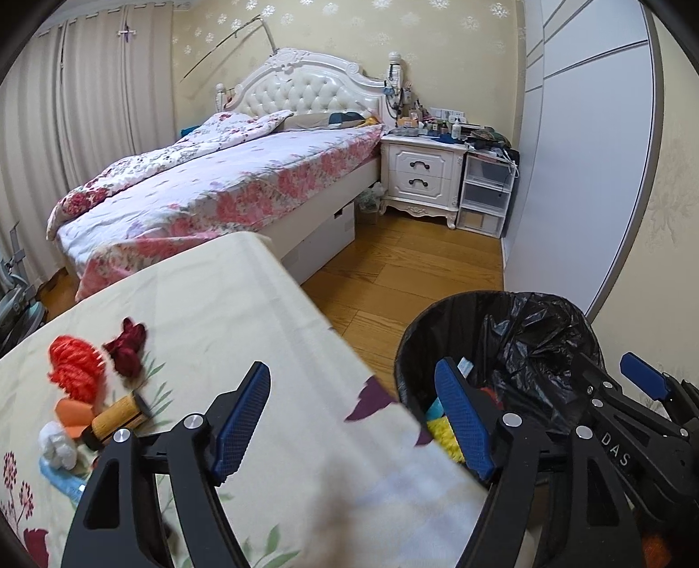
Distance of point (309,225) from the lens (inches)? 44.5 in.
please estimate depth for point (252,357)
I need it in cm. 19.4 cm.
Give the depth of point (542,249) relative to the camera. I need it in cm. 72.3 cm.
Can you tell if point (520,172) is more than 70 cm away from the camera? Yes.
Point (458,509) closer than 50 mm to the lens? No.
